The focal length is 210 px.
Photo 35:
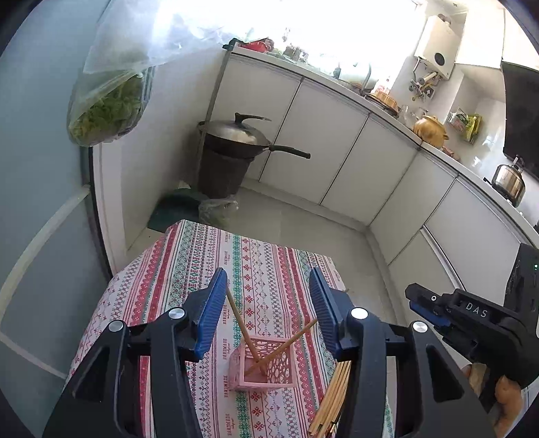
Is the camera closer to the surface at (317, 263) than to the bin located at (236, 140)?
yes
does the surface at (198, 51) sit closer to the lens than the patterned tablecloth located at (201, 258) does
no
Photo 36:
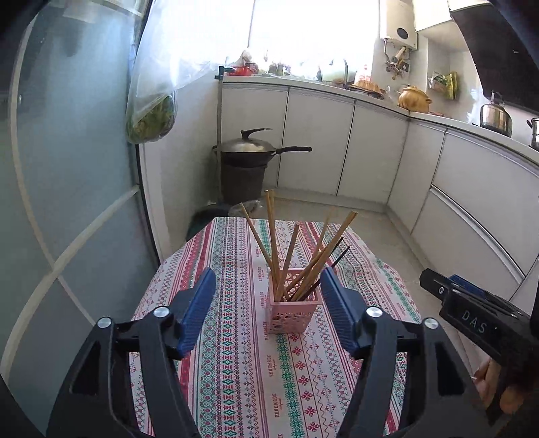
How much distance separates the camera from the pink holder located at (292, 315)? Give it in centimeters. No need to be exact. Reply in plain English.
Roughly 30 cm.
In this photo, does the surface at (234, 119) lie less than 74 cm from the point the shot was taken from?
no
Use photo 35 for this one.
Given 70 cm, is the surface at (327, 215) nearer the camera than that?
no
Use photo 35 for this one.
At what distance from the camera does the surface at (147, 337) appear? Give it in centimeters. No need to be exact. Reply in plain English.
The camera is 6 cm from the surface at (147, 337).
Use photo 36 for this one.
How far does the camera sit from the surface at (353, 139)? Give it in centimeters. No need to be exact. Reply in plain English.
I'd estimate 115 cm.
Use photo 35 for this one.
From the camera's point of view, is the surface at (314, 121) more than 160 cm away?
no
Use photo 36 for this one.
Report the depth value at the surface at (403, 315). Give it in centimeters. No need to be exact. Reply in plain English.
36 cm.
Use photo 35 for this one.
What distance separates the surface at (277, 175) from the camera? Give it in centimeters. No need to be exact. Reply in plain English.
122 cm from the camera.
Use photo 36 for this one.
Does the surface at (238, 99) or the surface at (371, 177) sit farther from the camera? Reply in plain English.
That would be the surface at (371, 177).
